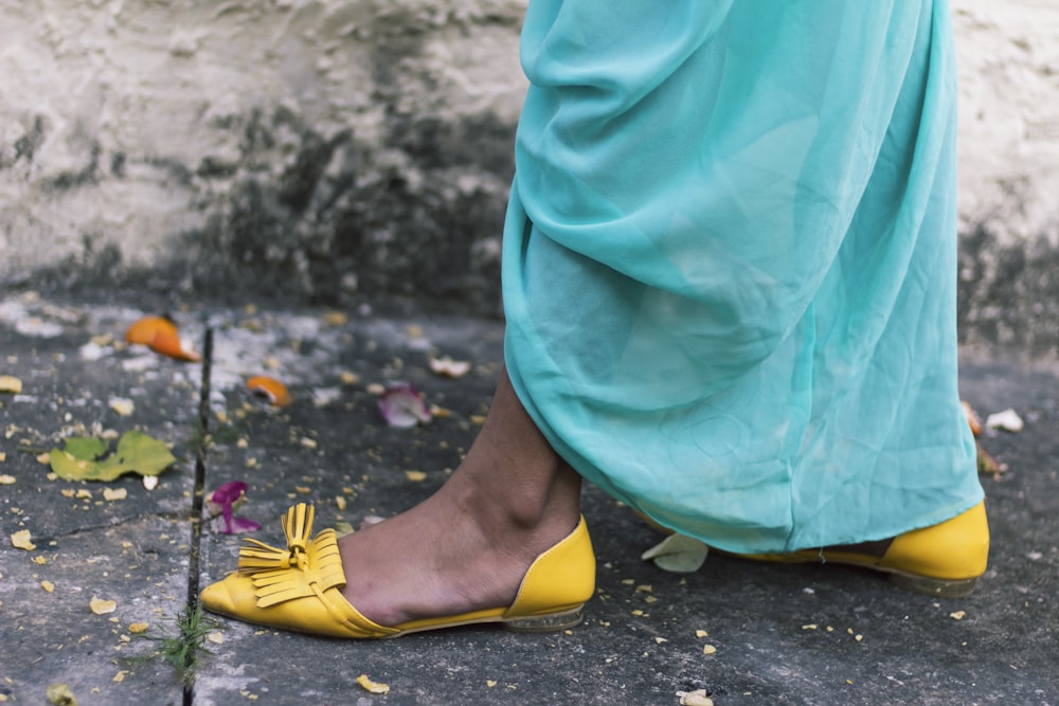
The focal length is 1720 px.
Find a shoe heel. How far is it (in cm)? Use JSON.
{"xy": [934, 585], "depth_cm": 123.3}
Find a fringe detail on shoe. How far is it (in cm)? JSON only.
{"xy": [293, 561], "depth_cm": 112.2}
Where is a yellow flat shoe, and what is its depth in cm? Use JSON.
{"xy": [328, 611], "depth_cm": 109.4}
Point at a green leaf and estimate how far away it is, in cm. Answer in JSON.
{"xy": [114, 464], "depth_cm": 128.6}
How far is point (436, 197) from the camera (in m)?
1.670
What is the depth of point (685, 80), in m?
1.032
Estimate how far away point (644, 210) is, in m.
1.044
